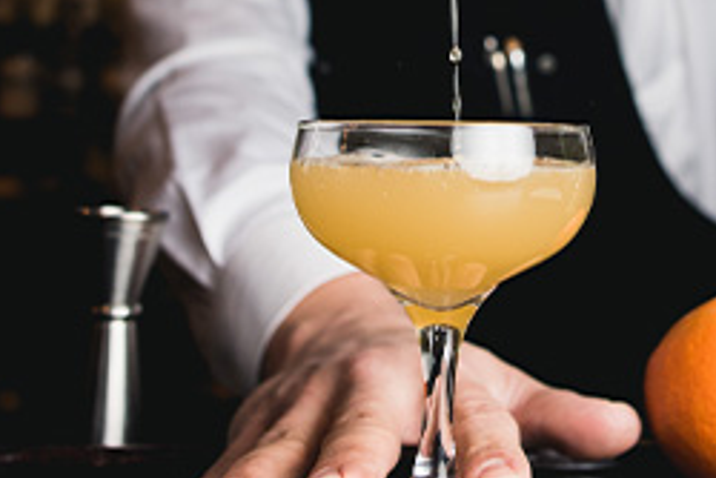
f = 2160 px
Q: Length of the metal jigger? (Unit: cm)
A: 8.8
Q: So how far away from us is the coupe glass in this picture? (Unit: cm)
A: 64.5
Q: the depth at the metal jigger? (Unit: cm)
A: 79.6
